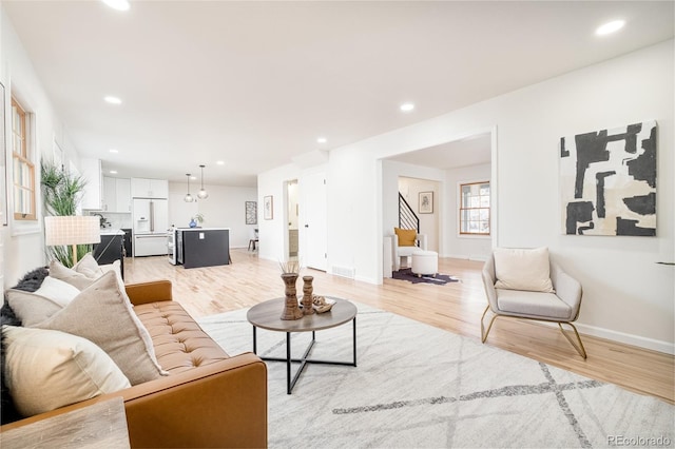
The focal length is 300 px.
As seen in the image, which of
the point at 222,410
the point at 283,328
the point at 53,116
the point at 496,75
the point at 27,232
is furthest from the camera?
the point at 53,116

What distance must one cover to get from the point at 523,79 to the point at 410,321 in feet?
8.99

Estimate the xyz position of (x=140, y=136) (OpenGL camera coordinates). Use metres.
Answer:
(-3.22, 1.44, -4.91)

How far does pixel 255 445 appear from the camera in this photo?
111cm

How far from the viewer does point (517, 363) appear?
2.29 meters

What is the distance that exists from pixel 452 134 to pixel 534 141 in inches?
38.9

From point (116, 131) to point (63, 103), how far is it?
110cm

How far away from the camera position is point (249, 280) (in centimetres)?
548

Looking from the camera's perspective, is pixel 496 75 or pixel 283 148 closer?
pixel 496 75

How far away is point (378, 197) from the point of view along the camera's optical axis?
5.01 m

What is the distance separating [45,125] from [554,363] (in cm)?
520

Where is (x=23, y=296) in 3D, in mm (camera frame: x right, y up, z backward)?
(-1289, -297, -1231)

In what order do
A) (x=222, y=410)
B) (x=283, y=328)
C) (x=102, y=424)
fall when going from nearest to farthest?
(x=102, y=424) < (x=222, y=410) < (x=283, y=328)

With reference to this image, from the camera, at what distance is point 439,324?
3160mm

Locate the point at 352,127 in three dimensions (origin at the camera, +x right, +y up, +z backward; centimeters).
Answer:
(23, 148, -453)

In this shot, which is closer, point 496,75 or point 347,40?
point 347,40

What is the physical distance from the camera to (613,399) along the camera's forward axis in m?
1.83

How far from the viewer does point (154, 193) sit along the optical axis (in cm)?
940

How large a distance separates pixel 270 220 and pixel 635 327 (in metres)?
7.26

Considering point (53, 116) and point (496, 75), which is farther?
point (53, 116)

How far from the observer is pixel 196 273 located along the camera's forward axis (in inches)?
249

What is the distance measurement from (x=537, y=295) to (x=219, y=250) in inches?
261

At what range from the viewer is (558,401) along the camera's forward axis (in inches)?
71.9
